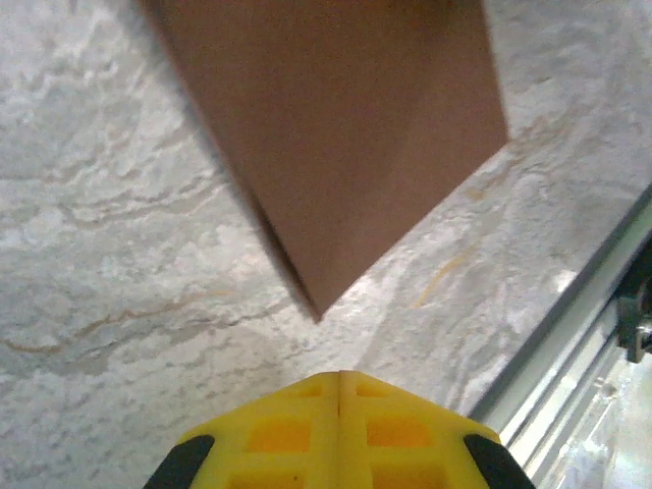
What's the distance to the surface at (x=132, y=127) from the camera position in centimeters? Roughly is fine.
7 centimetres
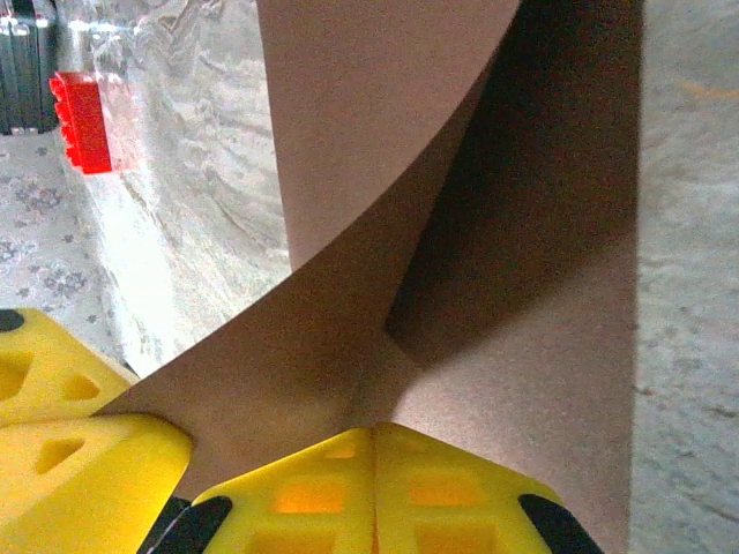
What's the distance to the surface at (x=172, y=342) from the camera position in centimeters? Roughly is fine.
33 centimetres
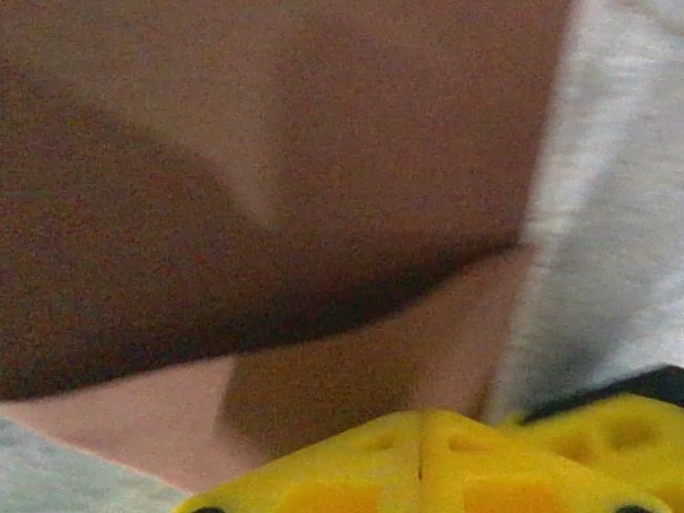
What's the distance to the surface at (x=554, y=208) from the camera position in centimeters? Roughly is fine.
12 centimetres
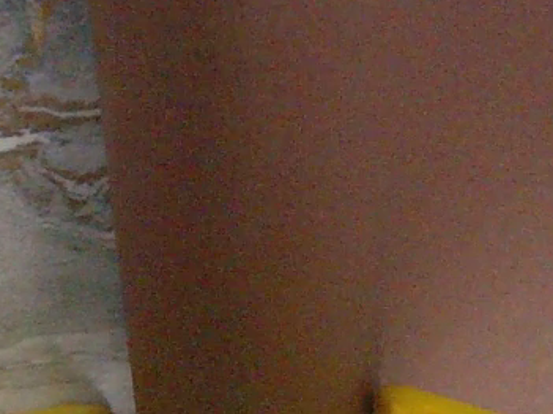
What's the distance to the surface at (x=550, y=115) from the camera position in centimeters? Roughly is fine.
9 centimetres
